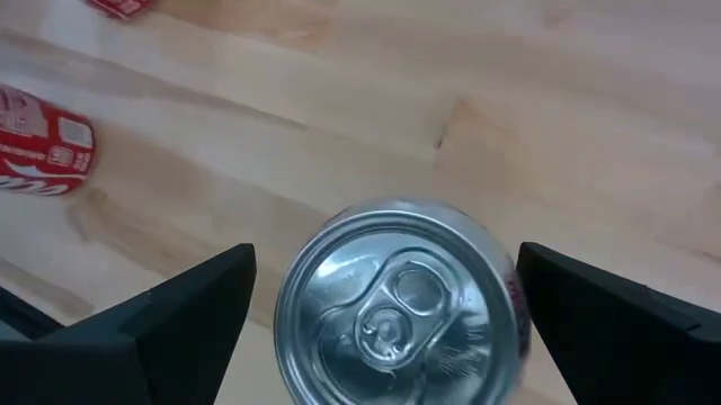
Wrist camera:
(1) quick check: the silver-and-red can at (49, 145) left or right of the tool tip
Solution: left
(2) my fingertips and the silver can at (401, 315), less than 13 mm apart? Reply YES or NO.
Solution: NO
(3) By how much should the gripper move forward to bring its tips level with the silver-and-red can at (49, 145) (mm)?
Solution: roughly 130 mm
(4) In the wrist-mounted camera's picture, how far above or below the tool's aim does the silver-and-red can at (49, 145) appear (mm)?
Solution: 10 mm up
